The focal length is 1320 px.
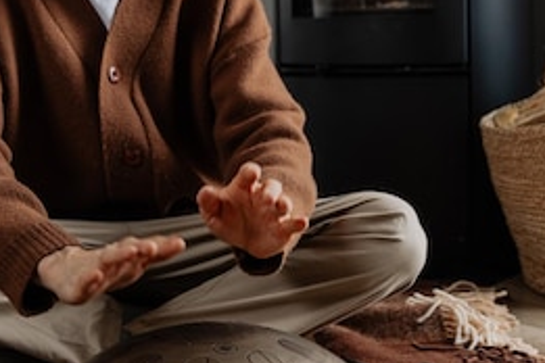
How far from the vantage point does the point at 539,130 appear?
2.36 m

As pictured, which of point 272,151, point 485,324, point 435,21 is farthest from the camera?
point 435,21

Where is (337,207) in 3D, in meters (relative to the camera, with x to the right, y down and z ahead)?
(0.09, 0.04, 1.84)

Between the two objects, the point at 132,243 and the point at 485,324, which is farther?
the point at 485,324

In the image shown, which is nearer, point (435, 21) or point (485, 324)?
point (485, 324)

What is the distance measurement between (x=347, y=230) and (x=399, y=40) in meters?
0.91

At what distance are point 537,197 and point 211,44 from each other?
0.85 metres

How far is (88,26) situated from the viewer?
5.88ft

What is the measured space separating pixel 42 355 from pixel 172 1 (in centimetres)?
51

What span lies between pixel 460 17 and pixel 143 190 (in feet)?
3.29

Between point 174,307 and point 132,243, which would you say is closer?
point 132,243

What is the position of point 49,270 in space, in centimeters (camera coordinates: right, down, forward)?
(-24, 9, 143)

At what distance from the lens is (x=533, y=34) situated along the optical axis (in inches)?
116

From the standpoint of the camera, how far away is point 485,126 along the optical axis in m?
2.51

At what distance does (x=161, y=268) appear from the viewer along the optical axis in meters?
1.92

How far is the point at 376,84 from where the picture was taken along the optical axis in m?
2.69

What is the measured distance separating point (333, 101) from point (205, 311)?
99 cm

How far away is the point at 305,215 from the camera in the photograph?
1.63 metres

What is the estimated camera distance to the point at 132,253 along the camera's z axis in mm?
1278

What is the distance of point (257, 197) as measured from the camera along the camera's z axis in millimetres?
1356

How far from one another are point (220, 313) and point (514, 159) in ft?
2.65

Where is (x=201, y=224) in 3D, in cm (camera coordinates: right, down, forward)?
(-10, 6, 188)

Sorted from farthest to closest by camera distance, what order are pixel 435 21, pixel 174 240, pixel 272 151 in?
pixel 435 21
pixel 272 151
pixel 174 240
